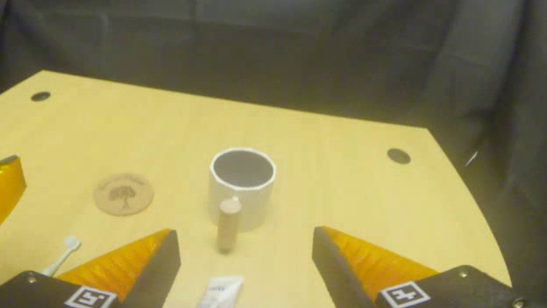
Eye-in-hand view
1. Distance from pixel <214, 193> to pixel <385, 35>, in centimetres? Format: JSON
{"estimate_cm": 59.8}
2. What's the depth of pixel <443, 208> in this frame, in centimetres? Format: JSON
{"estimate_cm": 43.5}
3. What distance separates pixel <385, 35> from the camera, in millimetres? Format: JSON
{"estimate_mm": 615}
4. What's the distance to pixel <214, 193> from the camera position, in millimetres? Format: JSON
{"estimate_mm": 330}
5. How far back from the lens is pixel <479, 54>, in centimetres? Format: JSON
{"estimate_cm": 60.7}
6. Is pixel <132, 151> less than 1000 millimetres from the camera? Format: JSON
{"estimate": true}
